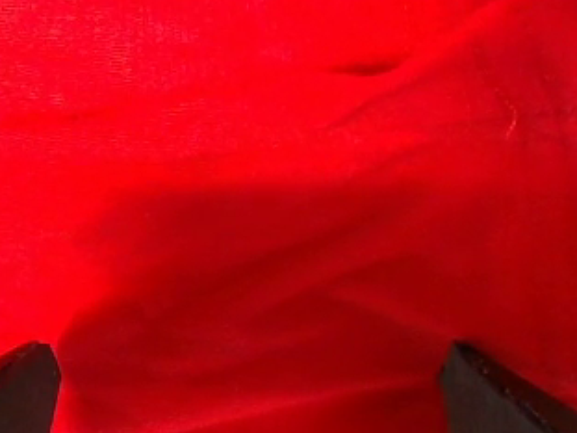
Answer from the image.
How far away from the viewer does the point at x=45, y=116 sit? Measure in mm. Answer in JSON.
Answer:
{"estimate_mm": 140}
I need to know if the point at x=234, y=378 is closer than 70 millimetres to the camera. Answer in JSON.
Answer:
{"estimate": false}
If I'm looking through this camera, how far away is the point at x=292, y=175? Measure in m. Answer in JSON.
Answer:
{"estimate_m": 0.137}
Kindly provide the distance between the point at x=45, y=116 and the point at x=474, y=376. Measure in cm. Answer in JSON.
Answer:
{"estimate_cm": 9.3}
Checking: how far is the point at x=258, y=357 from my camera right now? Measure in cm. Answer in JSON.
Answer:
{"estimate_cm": 14.6}
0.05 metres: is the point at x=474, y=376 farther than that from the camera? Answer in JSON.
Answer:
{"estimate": true}
